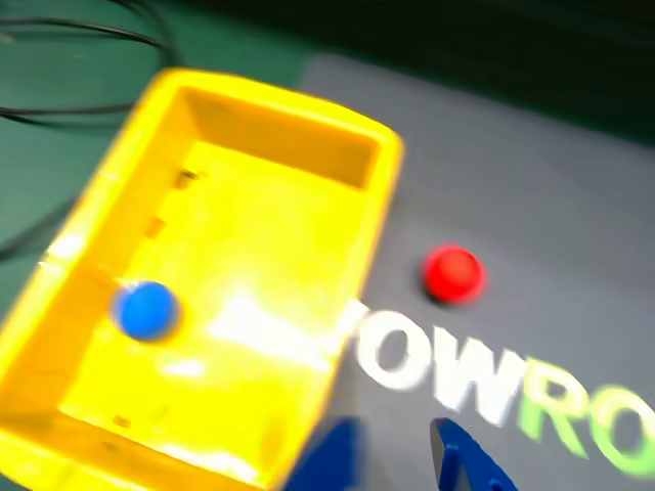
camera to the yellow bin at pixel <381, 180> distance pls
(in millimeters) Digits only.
203
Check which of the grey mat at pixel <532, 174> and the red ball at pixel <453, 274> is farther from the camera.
grey mat
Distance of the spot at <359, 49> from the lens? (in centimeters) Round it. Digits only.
29
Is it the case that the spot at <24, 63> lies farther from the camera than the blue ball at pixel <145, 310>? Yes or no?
yes
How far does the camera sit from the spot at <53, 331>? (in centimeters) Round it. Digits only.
18
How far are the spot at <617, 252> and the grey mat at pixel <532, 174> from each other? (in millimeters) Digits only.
75
